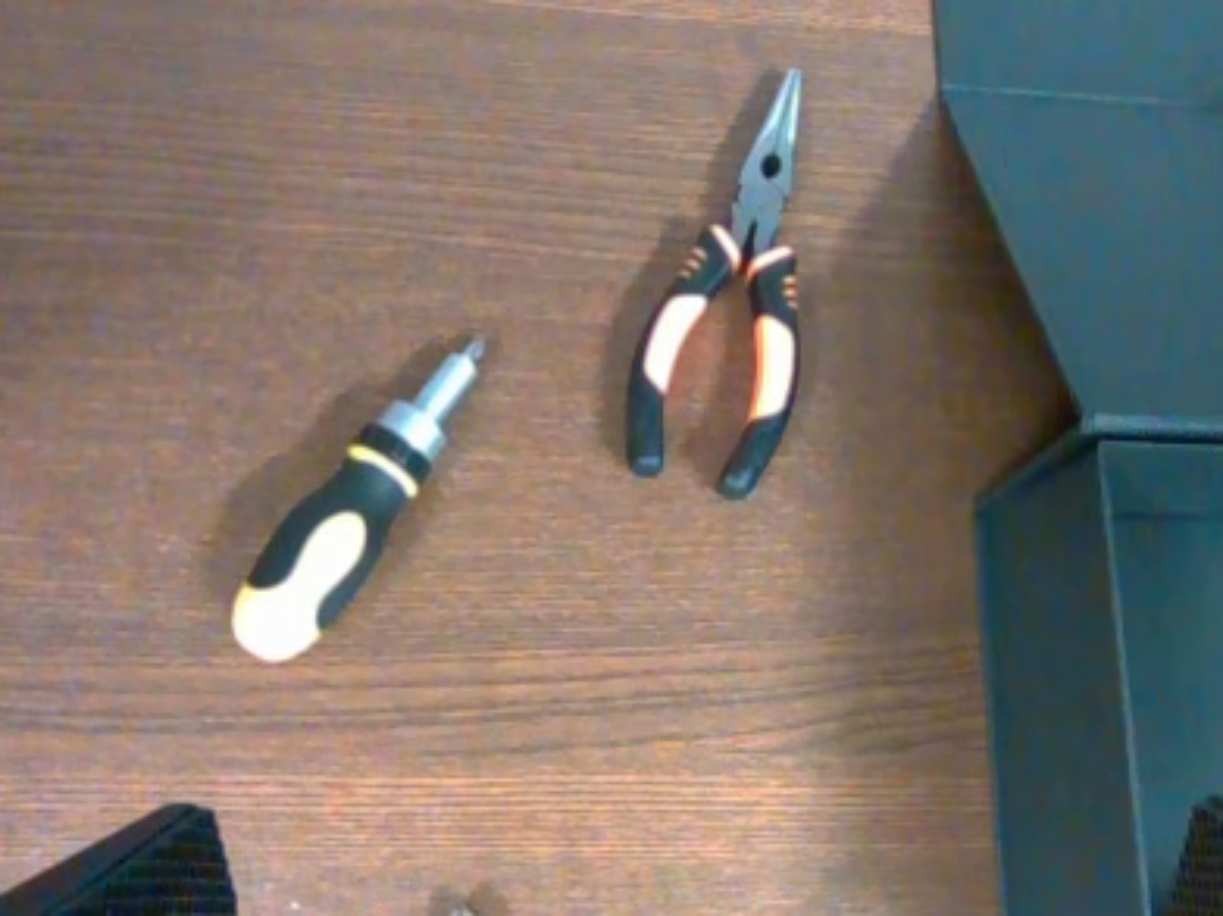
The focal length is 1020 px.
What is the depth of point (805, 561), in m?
0.34
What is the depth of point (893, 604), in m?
0.34
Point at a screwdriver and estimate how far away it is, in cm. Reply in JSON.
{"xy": [320, 554], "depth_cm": 29.1}
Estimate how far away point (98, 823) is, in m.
0.29
